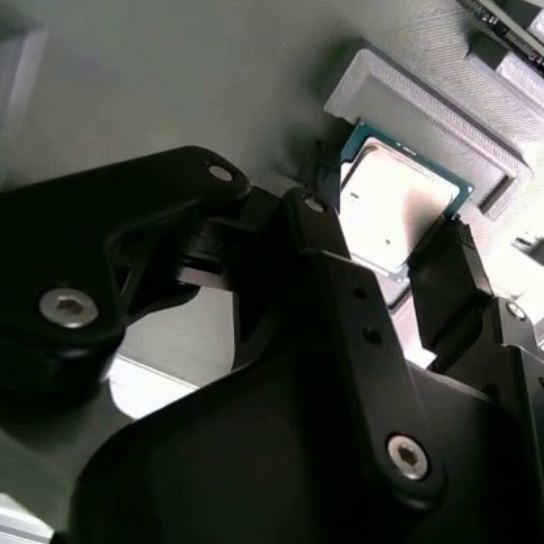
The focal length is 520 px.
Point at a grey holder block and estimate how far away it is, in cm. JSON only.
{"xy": [374, 92], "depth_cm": 12.9}
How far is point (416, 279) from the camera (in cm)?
15.7
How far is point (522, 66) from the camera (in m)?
0.114
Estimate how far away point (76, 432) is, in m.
0.065
